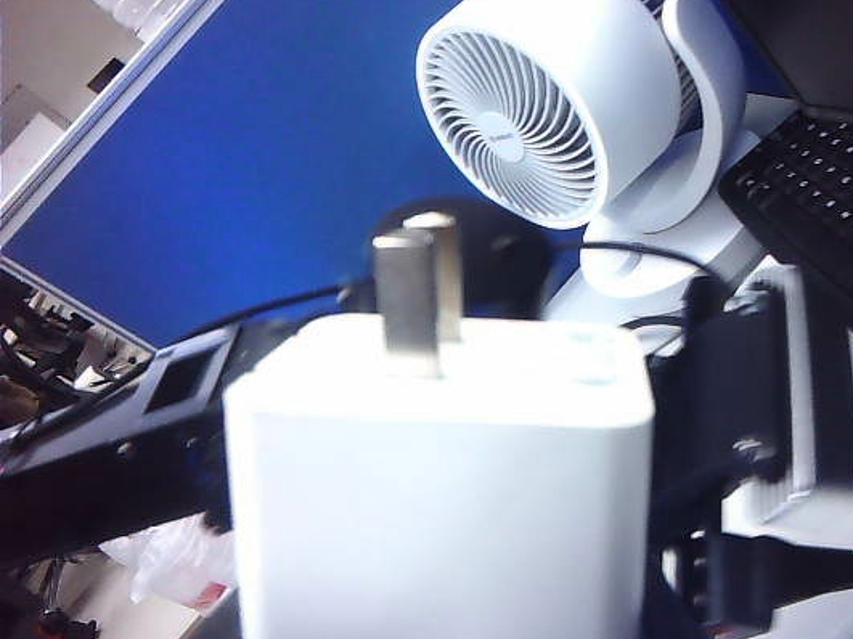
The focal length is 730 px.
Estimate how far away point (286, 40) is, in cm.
60.7
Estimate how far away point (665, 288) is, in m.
0.583
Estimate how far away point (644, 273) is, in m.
0.608
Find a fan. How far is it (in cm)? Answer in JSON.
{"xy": [569, 77], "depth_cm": 47.7}
